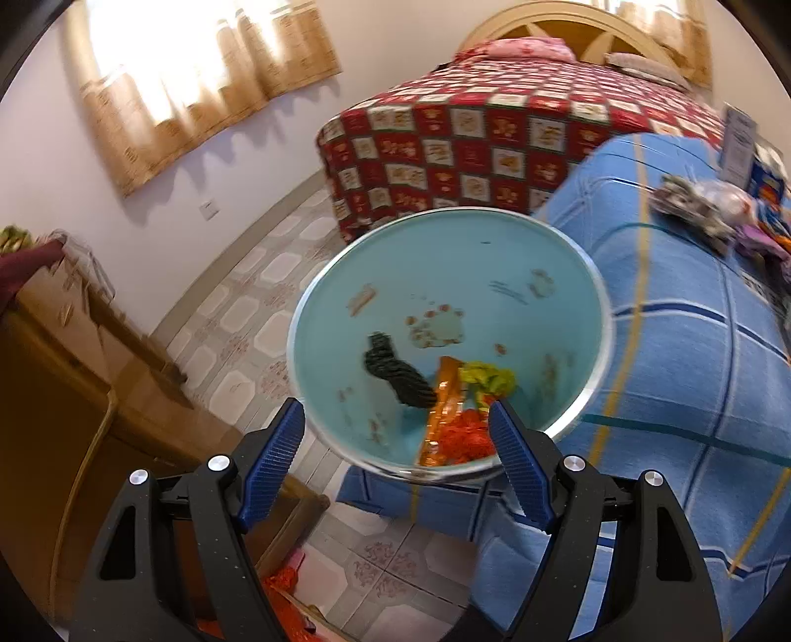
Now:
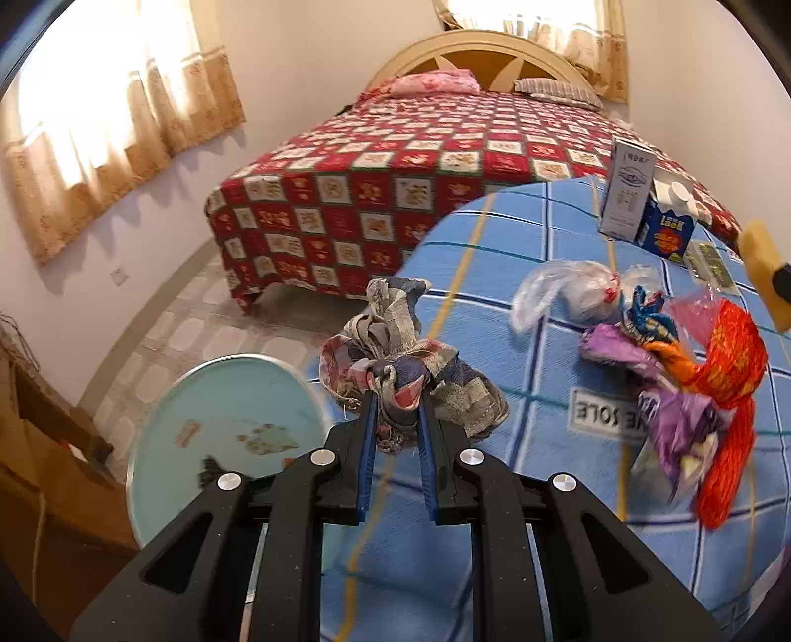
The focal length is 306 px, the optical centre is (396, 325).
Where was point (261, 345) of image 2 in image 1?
hidden
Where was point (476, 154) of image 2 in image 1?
[602, 107]
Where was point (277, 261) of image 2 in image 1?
[395, 193]
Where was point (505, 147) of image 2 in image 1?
[624, 106]
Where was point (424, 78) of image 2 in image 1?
[520, 43]
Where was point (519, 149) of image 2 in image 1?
[637, 110]
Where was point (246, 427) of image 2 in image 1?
[420, 307]
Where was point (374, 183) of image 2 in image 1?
[510, 120]
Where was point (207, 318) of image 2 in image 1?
[304, 253]
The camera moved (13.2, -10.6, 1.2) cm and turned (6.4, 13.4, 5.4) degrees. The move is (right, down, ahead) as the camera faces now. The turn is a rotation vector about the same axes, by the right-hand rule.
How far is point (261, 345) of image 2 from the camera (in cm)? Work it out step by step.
Same point in image 1: hidden, so can't triangulate
Estimated depth: about 111.2 cm
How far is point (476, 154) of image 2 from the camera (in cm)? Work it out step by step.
Same point in image 1: (602, 107)
Lens distortion: too large to triangulate
Estimated depth: about 57.1 cm
